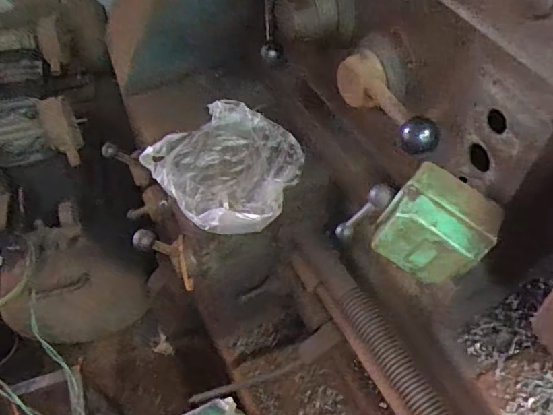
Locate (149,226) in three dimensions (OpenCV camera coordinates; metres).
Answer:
(-0.225, 0.034, 0.900)

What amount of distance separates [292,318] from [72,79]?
2.953 feet

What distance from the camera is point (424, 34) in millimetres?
521

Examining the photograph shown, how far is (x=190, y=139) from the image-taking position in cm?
78.8

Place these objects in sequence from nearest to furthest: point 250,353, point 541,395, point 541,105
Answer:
point 541,105 < point 541,395 < point 250,353

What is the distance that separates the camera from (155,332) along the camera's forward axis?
53.73 inches

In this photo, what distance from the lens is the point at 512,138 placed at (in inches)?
17.69

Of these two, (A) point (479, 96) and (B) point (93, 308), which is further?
(B) point (93, 308)

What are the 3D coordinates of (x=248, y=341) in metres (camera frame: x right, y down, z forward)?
(-0.056, 0.265, 1.010)

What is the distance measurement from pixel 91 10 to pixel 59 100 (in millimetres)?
733

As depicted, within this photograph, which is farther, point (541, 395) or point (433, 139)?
point (541, 395)

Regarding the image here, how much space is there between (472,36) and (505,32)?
0.120 feet

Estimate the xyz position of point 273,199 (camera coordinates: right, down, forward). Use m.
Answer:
(-0.005, -0.011, 0.717)

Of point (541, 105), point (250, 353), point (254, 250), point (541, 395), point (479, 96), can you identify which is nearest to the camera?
point (541, 105)

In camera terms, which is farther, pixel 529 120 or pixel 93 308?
pixel 93 308

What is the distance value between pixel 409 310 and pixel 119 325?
2.852 ft

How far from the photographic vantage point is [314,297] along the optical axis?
32.10 inches

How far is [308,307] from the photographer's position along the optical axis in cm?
84.0

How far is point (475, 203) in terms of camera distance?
47.5 cm

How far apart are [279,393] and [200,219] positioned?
428 mm

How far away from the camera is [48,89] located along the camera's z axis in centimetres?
128.1

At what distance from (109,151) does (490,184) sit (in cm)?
58.4

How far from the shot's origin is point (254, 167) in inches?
30.49
